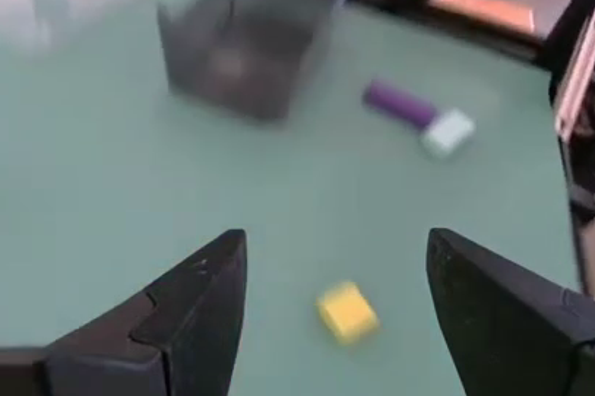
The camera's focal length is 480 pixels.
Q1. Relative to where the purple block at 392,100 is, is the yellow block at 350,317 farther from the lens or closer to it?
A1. closer

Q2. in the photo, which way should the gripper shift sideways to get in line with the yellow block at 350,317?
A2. right

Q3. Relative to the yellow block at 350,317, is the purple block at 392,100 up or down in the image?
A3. up

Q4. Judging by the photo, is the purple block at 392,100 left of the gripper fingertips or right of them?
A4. right

